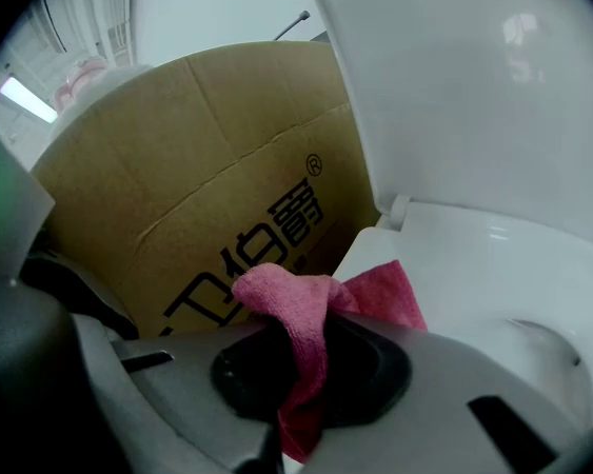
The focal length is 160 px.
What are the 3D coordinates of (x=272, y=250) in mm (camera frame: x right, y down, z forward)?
(-34, 18, 220)

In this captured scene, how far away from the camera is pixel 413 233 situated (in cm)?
12.1

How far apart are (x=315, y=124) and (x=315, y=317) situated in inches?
10.04

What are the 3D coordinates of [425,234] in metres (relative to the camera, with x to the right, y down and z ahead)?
(0.112, -0.002, 0.113)

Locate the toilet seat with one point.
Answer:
[478, 273]

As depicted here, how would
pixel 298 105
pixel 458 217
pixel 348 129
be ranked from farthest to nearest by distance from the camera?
1. pixel 348 129
2. pixel 298 105
3. pixel 458 217

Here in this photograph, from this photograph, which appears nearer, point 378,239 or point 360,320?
point 360,320

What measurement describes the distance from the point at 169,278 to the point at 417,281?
0.764ft

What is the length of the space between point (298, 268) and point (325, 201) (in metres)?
0.121

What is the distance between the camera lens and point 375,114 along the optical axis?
0.336ft

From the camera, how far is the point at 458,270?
0.084 meters

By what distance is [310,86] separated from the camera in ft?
0.604

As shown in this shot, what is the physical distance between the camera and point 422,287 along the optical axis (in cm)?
9.6

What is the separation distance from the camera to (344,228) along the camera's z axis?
0.315 meters

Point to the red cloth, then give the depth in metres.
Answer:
[312,310], 0.080 metres

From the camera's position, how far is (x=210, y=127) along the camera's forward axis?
13.4 centimetres

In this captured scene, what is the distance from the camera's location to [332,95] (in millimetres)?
214

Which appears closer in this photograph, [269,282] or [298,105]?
[269,282]

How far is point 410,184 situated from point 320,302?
13.6cm
